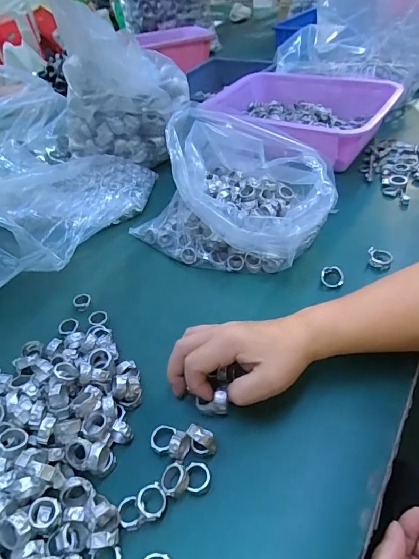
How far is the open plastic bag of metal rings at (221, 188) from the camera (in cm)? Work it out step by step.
Opposite edges: (165, 136), (338, 196)
Actual size ≈ 23.3 cm
Apparent size = √((338 - 165)² + (196 - 136)²) = 183 px
Focal length ≈ 390 px
Depth = focal length · actual size / apparent size = 390 · 23.3 / 183 = 49.7 cm
